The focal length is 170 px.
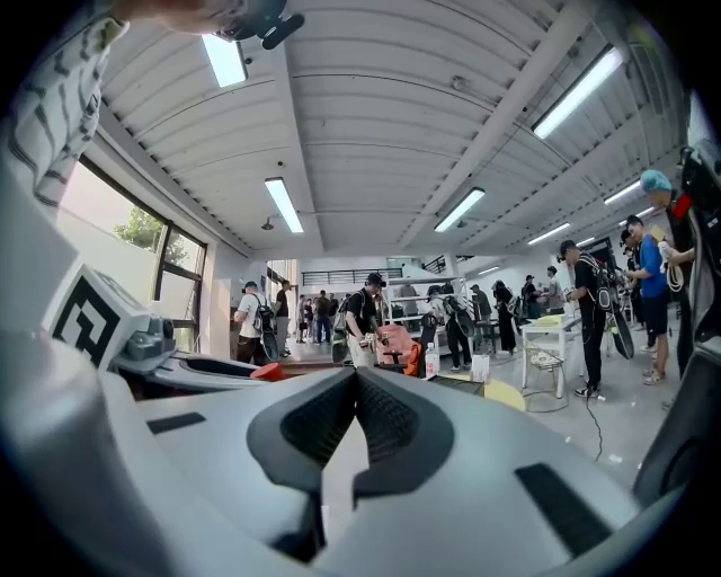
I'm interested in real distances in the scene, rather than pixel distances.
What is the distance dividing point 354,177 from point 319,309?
3395 mm

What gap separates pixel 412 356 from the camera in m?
1.70

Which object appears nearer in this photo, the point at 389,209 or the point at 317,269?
the point at 389,209

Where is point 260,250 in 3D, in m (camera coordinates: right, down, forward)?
(-2.506, -0.915, 3.943)

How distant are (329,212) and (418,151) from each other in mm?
1638

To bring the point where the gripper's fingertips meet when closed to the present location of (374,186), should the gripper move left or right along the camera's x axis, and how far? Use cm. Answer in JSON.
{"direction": "right", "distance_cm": 22.7}

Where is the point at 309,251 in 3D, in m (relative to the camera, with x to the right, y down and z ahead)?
(-1.216, -0.845, 4.002)

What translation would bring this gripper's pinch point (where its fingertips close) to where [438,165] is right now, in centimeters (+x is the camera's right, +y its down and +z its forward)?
(104.1, -163.7, 172.0)

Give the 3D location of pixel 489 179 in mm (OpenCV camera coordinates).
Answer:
(1974, -1623, 1961)

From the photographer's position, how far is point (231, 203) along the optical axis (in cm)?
217.2

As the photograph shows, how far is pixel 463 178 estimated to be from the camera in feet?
5.98

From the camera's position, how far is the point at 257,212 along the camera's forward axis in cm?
254.2

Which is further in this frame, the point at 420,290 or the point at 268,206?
the point at 420,290

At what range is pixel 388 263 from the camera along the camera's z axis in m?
4.93

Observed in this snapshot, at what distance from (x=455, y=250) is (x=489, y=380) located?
4.35m

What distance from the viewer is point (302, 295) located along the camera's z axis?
4546mm

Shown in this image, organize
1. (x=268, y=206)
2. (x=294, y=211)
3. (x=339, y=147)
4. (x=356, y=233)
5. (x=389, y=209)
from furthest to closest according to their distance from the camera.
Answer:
(x=356, y=233) → (x=389, y=209) → (x=268, y=206) → (x=294, y=211) → (x=339, y=147)

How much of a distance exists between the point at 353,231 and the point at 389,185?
1.43m

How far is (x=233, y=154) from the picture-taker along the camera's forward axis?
1372mm

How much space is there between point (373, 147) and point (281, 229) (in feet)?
7.85

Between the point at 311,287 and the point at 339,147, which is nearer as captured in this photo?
the point at 339,147

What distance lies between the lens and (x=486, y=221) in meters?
3.10

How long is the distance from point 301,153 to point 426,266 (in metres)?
4.62

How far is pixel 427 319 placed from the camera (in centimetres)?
174.8

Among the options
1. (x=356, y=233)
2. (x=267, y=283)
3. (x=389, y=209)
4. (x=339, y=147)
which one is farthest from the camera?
(x=267, y=283)

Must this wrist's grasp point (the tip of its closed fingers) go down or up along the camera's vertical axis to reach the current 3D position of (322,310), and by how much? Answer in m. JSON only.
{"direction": "down", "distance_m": 0.598}

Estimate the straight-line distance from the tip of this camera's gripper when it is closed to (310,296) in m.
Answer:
4.69
